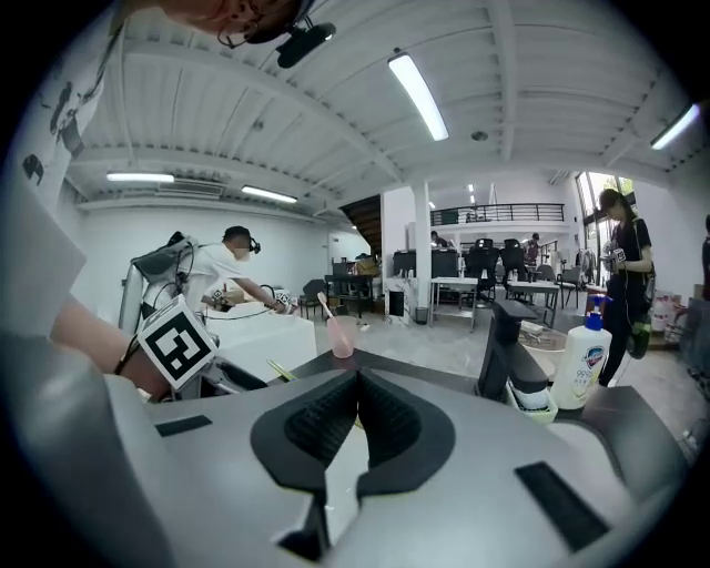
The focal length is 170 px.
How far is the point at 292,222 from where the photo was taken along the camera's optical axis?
5025 mm

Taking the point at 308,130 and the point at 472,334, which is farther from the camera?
the point at 472,334

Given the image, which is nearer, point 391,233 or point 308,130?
point 308,130

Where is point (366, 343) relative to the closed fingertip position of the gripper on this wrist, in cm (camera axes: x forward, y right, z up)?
(230.2, 14.3, -82.6)

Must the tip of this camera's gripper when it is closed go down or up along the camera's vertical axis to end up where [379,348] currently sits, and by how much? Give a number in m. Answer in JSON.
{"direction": "down", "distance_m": 0.843}

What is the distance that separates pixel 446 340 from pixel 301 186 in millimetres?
4161

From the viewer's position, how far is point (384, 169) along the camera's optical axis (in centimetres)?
274.1

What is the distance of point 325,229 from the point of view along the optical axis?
19.637ft

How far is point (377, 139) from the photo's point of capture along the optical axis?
2164 millimetres

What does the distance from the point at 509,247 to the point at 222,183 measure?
5.80 metres

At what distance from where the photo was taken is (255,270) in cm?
438.5

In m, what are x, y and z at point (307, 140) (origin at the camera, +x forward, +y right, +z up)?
(2.108, -0.781, 2.267)

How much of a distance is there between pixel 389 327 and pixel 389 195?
124.37 inches

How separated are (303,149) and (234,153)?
48.05 inches

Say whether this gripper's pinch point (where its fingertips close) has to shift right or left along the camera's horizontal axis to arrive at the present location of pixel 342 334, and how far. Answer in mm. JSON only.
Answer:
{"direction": "left", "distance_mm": 35}

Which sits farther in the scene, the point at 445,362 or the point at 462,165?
the point at 462,165

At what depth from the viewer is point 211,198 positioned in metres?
2.85

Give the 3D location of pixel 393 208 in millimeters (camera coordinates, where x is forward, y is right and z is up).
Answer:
(4036, 917, 1955)

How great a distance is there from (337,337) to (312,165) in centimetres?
354.7

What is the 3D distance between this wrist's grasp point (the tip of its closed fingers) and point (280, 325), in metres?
1.46

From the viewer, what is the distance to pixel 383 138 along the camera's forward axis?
2.13 metres

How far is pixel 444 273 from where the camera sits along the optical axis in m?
3.15

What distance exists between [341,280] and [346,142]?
283.8 cm

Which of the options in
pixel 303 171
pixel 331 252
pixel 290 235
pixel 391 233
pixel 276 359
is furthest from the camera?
pixel 331 252

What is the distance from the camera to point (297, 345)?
135.0cm

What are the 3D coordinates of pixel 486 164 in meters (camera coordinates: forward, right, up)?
(2.194, 2.323, 2.156)

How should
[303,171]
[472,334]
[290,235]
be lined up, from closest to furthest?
[472,334]
[303,171]
[290,235]
